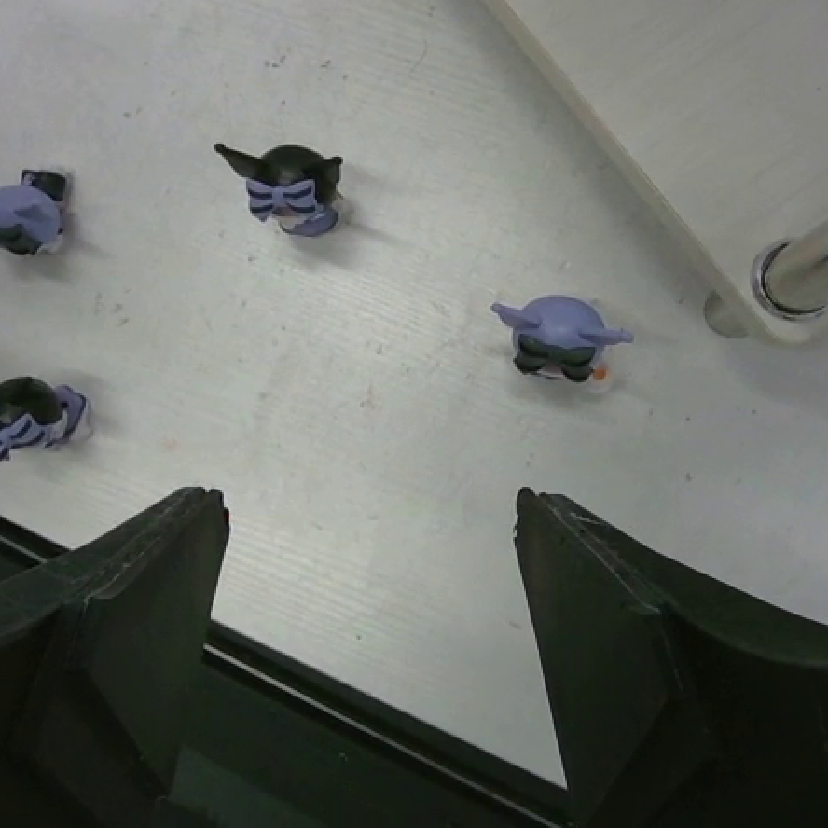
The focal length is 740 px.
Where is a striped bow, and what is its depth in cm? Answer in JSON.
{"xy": [297, 194], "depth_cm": 30.3}
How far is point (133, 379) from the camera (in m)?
0.366
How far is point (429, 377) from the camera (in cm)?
34.5
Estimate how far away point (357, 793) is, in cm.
33.2
